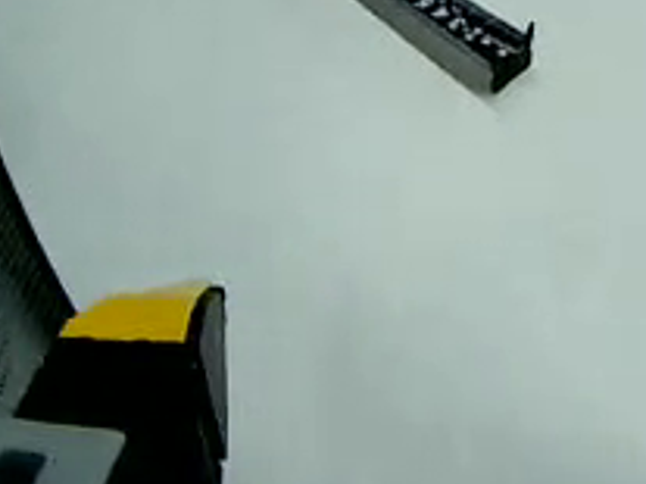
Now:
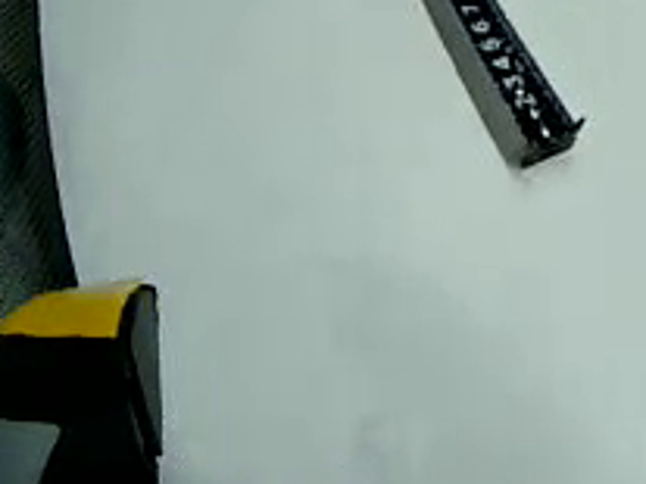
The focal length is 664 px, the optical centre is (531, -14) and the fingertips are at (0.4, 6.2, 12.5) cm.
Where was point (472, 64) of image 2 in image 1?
[411, 22]
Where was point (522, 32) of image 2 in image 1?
out of view
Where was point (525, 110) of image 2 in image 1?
[477, 41]
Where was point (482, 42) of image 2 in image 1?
[417, 2]
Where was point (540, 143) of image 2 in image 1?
[500, 64]
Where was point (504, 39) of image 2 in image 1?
out of view
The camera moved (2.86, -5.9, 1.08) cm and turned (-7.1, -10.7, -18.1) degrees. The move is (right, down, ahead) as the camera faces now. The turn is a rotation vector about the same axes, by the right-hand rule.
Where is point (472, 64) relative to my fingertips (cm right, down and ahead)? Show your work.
Same point in image 1: (411, 22)
Lens distortion: small
Without the rotation = (411, 22) rotated by (7.1, 10.7, 18.1) degrees = (542, -78)
Disparity in y = -78 - 64 = -142 px
Pixels from centre = -78 - (-14) = -64 px
Depth = (focal length × move down - pixels from centre × move ahead) / disparity = (664 × (-5.9) - (-64) × 1.08) / (-142) = (-3917.6 - (-69.12)) / (-142) = -3848.48 / (-142) = 27.1 cm
Right of the camera = (x - centre x) × depth / focal length = (472 - 531) × 27.1 / 664 = -2.4 cm
Down from the camera = (y - centre y) × depth / focal length = (64 - (-14)) × 27.1 / 664 = 3.2 cm
Offset = (right, down, depth) - fingertips = (-2.4, 3.2, 27.1) - (0.4, 6.2, 12.5) = (-2.8, -3.0, 14.6) cm
Between the fingers? no
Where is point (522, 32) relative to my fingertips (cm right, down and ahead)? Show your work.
Same point in image 1: out of view, so can't triangulate
Depth by eye ≈ 29.6 cm
Right of the camera = (x - centre x) × depth / focal length = (522 - 531) × 29.6 / 664 = -0.4 cm
Down from the camera = (y - centre y) × depth / focal length = (32 - (-14)) × 29.6 / 664 = 2.1 cm
Offset = (right, down, depth) - fingertips = (-0.4, 2.1, 29.6) - (0.4, 6.2, 12.5) = (-0.8, -4.1, 17.1) cm
Between the fingers? no
